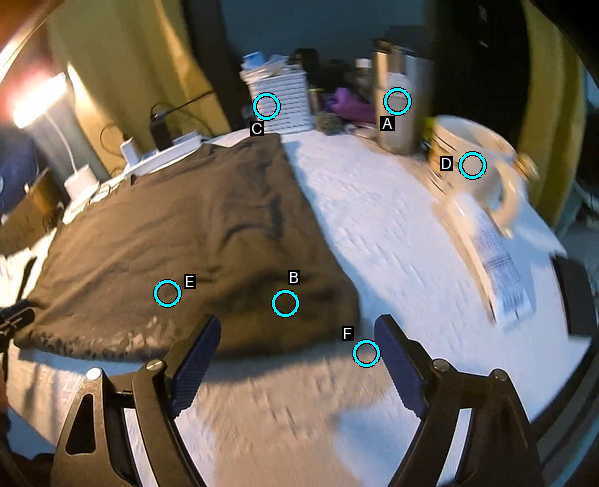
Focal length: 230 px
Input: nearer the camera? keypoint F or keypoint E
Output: Keypoint F.
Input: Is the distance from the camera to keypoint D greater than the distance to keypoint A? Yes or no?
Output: No.
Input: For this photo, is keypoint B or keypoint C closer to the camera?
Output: Keypoint B.
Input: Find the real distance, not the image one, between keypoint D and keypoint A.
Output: 122 mm.
